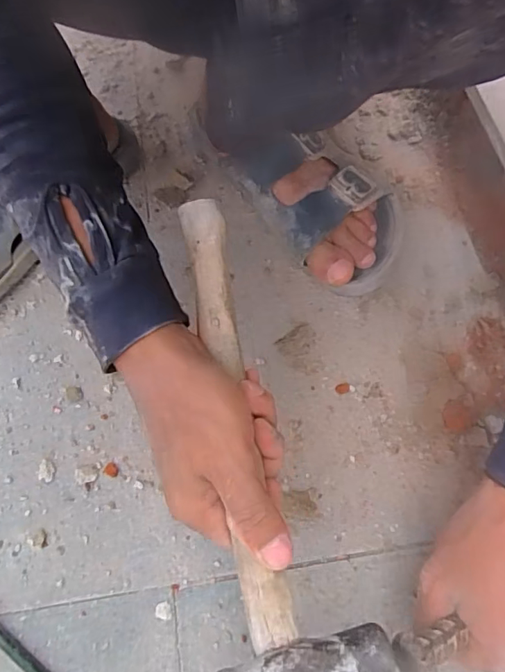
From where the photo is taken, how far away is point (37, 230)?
259mm

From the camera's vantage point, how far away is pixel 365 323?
42.9 centimetres

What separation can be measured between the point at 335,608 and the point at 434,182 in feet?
1.306

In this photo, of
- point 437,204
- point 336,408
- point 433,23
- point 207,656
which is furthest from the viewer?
point 437,204

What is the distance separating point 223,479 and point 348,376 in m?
0.195

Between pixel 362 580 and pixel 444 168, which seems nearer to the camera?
pixel 362 580

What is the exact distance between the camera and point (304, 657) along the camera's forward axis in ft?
0.788

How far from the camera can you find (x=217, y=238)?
0.304m

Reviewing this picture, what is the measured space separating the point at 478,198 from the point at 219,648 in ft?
1.468

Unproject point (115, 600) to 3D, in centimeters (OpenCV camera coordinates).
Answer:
(-8.8, 17.0, 32.2)

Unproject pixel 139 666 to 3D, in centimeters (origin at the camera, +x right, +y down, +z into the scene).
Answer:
(-6.9, 20.3, 30.7)

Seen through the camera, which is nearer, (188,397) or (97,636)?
(188,397)

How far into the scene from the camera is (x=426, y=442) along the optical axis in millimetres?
383

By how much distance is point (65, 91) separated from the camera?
27.2 centimetres

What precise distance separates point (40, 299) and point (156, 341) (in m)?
0.217

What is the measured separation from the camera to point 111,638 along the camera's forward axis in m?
0.313

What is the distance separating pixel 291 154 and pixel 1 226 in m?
0.238

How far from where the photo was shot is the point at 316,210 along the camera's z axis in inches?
16.41

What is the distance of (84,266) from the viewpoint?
0.250 metres

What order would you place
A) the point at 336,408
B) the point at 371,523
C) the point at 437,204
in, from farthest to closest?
the point at 437,204
the point at 336,408
the point at 371,523

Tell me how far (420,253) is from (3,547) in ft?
1.338

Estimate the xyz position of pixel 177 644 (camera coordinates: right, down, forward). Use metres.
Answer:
(-0.047, 0.193, 0.314)

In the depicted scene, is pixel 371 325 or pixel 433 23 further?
pixel 371 325
